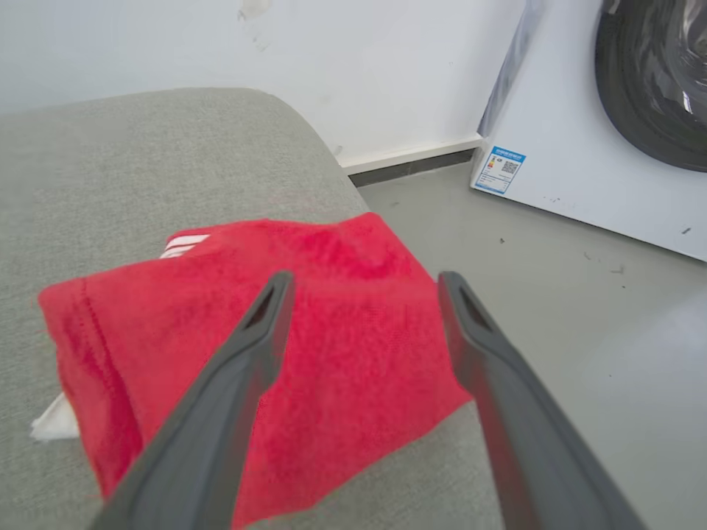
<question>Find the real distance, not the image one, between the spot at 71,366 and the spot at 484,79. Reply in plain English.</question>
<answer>Roughly 85.7 cm.</answer>
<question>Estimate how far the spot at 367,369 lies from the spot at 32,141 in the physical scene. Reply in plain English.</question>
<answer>Somewhere around 31.1 cm.</answer>
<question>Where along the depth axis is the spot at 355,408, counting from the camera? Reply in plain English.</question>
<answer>It's about 16.4 cm away.</answer>
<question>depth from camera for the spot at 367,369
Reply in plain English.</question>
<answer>Close to 17.1 cm.</answer>
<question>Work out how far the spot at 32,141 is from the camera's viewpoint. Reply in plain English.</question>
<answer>27.3 cm, roughly.</answer>
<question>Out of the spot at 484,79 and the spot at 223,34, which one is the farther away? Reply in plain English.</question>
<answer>The spot at 484,79, by depth.</answer>
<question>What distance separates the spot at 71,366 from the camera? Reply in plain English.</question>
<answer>14.0 cm from the camera.</answer>
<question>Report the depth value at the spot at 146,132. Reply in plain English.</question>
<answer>It's roughly 29.8 cm from the lens.</answer>
